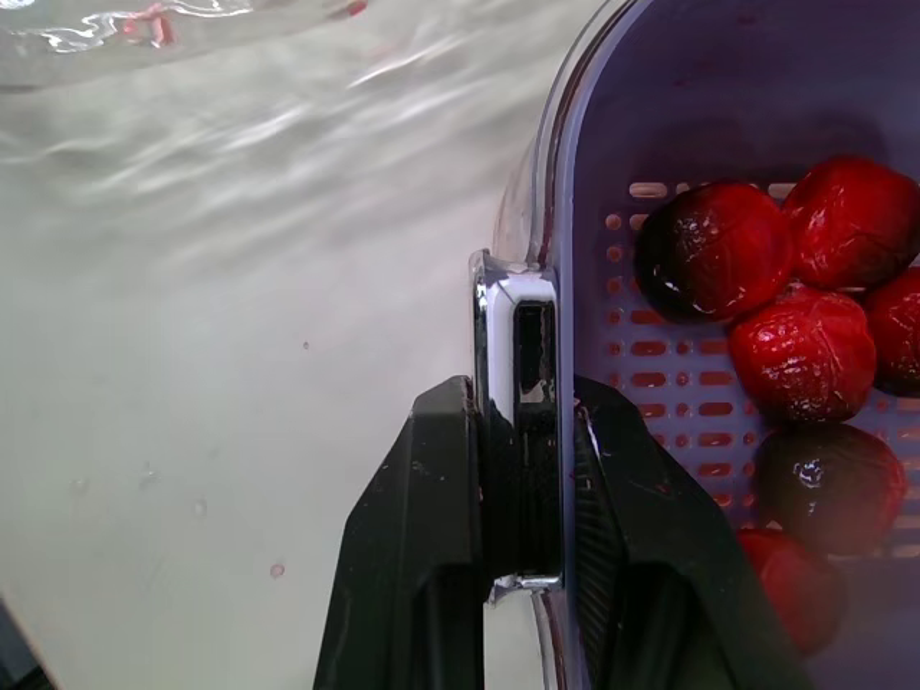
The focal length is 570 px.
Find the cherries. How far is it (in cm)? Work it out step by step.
Location: (805, 345)
Opposite edges: (802, 286), (802, 420)
Size in the image = 420 − 286 = 134 px
Actual size ≈ 3.1 cm
Distance = focal length × actual size / size in the image = 570 × 3.1 / 134 = 13.2 cm
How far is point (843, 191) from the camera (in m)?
0.125
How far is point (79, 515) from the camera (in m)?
0.146
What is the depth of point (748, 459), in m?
0.140
